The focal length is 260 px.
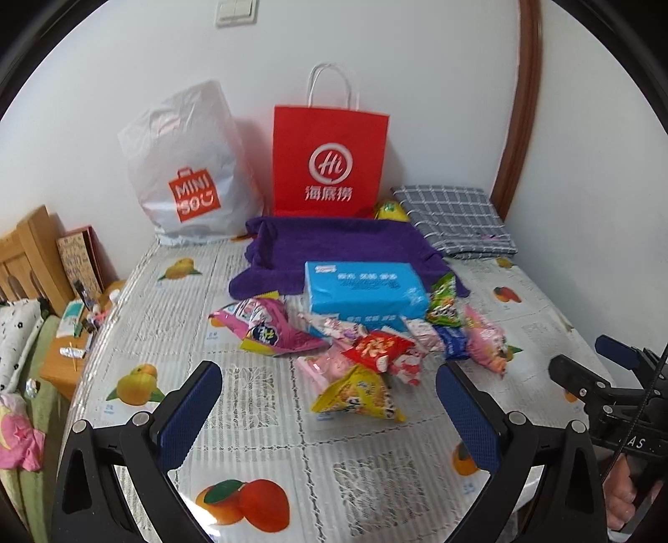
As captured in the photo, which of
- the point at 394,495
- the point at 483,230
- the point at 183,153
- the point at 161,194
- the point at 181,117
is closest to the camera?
the point at 394,495

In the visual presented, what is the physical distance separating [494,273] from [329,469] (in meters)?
0.523

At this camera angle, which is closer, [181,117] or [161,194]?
[181,117]

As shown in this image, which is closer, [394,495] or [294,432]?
[394,495]

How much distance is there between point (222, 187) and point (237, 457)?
0.426m

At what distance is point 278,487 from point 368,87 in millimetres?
701

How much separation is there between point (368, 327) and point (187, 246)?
39.8 centimetres

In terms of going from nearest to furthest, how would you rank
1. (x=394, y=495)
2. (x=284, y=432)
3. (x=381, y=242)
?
(x=394, y=495), (x=284, y=432), (x=381, y=242)

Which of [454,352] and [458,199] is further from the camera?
[458,199]

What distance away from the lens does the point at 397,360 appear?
27.1 cm

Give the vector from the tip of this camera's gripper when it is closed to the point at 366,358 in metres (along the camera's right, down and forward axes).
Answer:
(0.037, 0.034, 0.121)

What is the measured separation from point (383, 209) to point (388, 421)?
478 millimetres

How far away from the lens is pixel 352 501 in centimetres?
16.6

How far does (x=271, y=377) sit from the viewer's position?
0.266m

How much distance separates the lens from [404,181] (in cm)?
62.0

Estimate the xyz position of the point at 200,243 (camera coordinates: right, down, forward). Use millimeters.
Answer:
(-269, -96, 477)

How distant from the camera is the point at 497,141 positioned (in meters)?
0.565

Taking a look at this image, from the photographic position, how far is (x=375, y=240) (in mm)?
532

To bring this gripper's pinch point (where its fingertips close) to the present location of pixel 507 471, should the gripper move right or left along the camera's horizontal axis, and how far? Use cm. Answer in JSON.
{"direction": "right", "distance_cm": 4.6}

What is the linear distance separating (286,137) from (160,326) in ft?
1.265

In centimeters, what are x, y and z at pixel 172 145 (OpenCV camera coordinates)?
(-26.7, -24.6, 32.4)

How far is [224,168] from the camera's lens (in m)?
0.392

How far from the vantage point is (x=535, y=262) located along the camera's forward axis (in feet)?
1.943

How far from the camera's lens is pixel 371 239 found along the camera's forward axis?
533 mm

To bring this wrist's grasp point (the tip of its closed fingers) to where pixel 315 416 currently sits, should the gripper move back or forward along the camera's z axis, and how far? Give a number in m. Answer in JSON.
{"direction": "forward", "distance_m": 0.100}

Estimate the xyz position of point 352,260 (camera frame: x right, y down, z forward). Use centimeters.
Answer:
(4.1, -5.3, 46.4)

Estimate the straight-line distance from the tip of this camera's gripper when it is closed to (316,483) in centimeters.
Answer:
14.3
